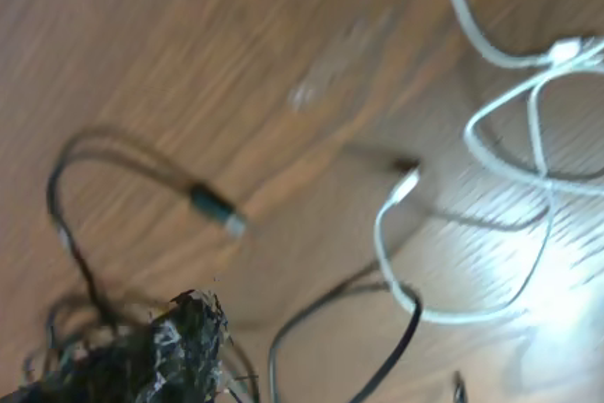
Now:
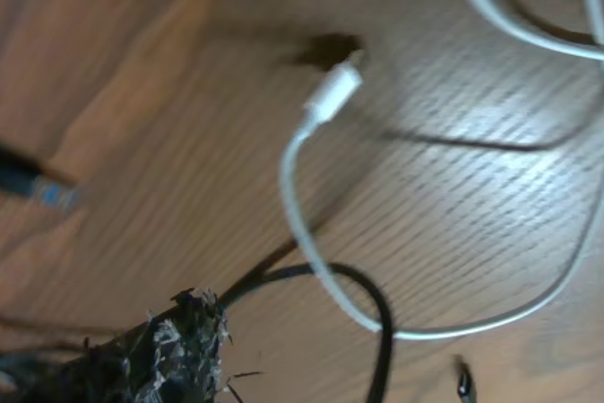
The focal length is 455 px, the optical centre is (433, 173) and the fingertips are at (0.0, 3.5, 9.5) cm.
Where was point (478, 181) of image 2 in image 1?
[477, 245]
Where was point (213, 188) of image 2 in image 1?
[326, 232]
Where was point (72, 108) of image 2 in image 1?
[264, 180]
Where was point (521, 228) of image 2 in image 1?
[498, 280]
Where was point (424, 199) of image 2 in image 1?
[445, 252]
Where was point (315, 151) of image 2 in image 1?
[389, 216]
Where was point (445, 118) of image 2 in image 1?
[461, 206]
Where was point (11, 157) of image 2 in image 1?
[223, 201]
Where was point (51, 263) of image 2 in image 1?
[215, 268]
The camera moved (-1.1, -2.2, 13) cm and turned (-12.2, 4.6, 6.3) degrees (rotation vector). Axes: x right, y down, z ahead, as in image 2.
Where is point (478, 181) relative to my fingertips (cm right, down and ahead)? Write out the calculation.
Match in image 1: (477, 245)
Lens distortion: small
With the camera's turn undone = (477, 245) rotated by (12.2, -4.6, -6.3) degrees = (442, 144)
Disparity in y = 144 - 181 = -37 px
Pixels from centre = 144 - 173 = -29 px
Depth = (focal length * move down - pixels from centre * move ahead) / disparity = (455 * (-2.2) - (-29) * 13) / (-37) = (-1001 - (-377)) / (-37) = -624 / (-37) = 16.9 cm
Right of the camera = (x - centre x) * depth / focal length = (478 - 433) * 16.9 / 455 = 1.7 cm
Down from the camera = (y - centre y) * depth / focal length = (181 - 173) * 16.9 / 455 = 0.3 cm
From the fingertips = (right, down, depth) - fingertips = (1.7, 0.3, 16.9) - (0.0, 3.5, 9.5) = (1.7, -3.2, 7.4) cm
Would the fingertips close on that exact spot? no
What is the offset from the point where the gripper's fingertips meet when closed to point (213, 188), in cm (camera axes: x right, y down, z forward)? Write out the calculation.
Match in image 1: (326, 232)
Lens distortion: small
With the camera's turn undone = (326, 232) rotated by (12.2, -4.6, -6.3) degrees = (289, 149)
Disparity in x = 289 - 213 = 76 px
Pixels from centre = 289 - 433 = -144 px
Depth = (focal length * move right - pixels from centre * move ahead) / disparity = (455 * (-1.1) - (-144) * 13) / 76 = (-500.5 - (-1872)) / 76 = 1371.5 / 76 = 18.0 cm
Right of the camera = (x - centre x) * depth / focal length = (213 - 433) * 18.0 / 455 = -8.7 cm
Down from the camera = (y - centre y) * depth / focal length = (188 - 173) * 18.0 / 455 = 0.6 cm
From the fingertips = (right, down, depth) - fingertips = (-8.7, 0.6, 18.0) - (0.0, 3.5, 9.5) = (-8.7, -2.9, 8.5) cm
Would the fingertips close on that exact spot? no
